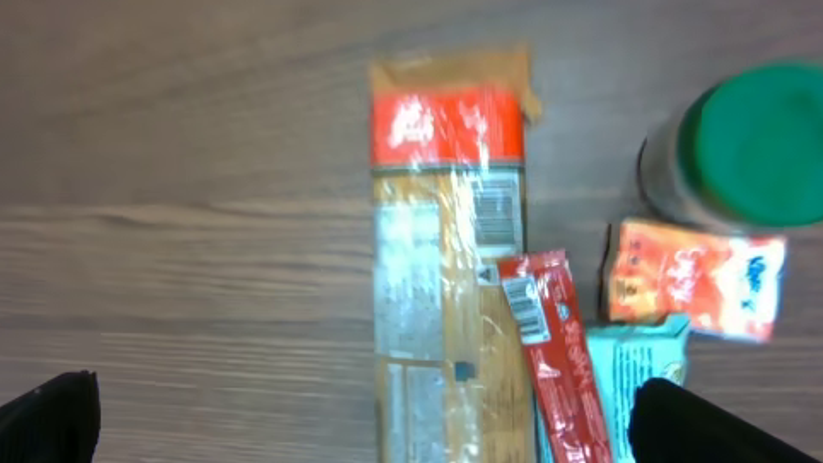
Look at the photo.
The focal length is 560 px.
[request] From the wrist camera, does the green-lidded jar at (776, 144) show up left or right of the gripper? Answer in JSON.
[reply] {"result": "right"}
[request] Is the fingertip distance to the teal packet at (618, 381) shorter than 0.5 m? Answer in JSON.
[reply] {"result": true}
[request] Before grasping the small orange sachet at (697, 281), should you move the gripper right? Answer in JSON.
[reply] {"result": true}
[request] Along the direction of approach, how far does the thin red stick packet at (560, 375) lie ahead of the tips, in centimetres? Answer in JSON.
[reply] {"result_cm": 13.6}
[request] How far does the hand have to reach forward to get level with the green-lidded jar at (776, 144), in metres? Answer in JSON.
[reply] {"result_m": 0.133}
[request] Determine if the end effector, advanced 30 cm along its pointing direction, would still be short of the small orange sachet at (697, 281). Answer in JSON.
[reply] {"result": false}
